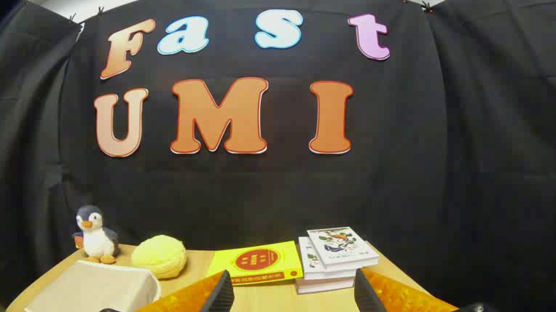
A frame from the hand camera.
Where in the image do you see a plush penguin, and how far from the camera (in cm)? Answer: (95, 234), 56.2cm
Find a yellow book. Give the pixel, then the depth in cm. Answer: (256, 263), 56.5cm
